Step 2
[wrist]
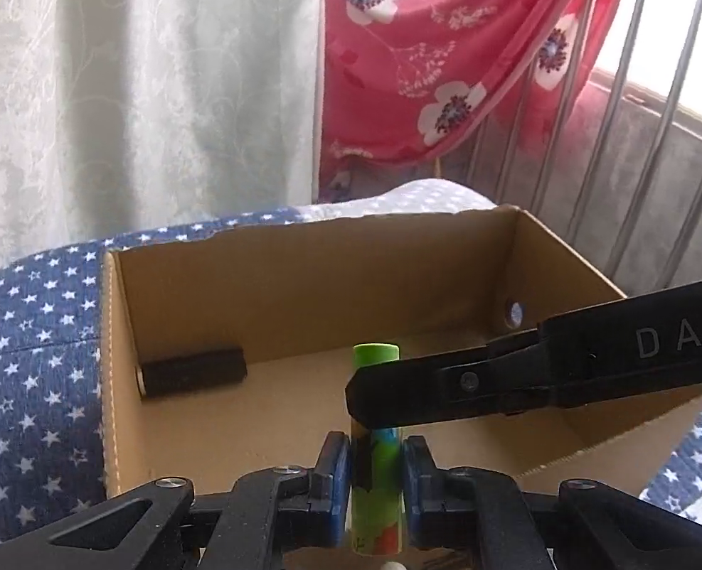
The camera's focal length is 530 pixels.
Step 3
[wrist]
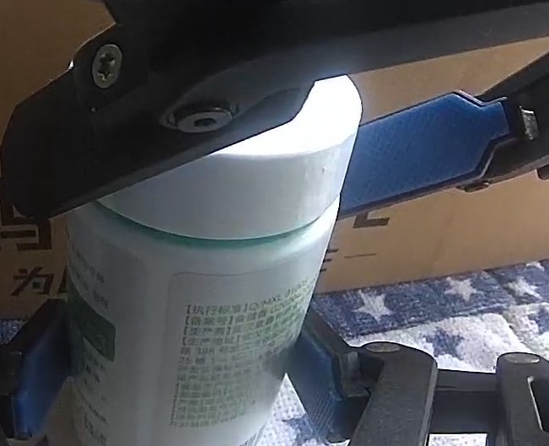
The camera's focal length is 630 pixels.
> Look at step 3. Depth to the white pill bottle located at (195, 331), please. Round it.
The camera sees the white pill bottle located at (195, 331) at a depth of 11 cm.
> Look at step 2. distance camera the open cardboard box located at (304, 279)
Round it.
From the lens, the open cardboard box located at (304, 279) is about 35 cm away.
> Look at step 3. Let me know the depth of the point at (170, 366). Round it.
The scene depth at the point at (170, 366) is 11 cm.
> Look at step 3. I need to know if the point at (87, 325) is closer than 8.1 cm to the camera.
No
